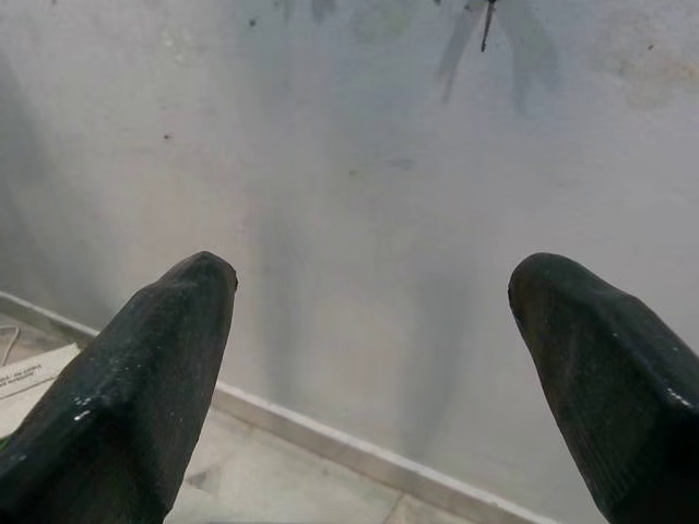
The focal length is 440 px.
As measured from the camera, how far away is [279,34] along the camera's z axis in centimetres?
57.7

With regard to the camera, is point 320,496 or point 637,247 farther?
point 320,496

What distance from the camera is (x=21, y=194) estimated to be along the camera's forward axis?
985 millimetres

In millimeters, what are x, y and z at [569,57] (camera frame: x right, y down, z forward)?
(229, -208, 458)

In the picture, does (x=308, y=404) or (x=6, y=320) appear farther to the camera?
(x=6, y=320)

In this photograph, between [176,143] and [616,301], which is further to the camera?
[176,143]

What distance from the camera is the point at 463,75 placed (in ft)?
1.661

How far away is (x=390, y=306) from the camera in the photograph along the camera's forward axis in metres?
0.714

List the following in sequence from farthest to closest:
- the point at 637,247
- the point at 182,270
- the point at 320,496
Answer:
the point at 320,496 > the point at 637,247 > the point at 182,270

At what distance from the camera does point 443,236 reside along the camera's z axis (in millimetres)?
614

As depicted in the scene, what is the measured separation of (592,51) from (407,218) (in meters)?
0.288

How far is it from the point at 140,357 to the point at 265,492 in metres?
0.958

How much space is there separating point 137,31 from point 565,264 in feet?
2.539

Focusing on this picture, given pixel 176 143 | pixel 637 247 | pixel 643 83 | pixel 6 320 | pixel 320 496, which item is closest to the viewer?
pixel 643 83

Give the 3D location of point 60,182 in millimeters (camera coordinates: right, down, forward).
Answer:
(-597, -154, 909)

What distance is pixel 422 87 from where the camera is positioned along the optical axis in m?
0.533

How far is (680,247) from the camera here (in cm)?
49.9

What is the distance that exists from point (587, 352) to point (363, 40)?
540 mm

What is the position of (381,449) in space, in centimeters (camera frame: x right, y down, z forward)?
(6.4, 38.6, 88.8)

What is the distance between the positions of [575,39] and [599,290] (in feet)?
1.556

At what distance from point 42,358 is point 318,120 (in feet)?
2.610

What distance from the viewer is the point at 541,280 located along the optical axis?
0.090 m

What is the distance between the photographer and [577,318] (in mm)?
76
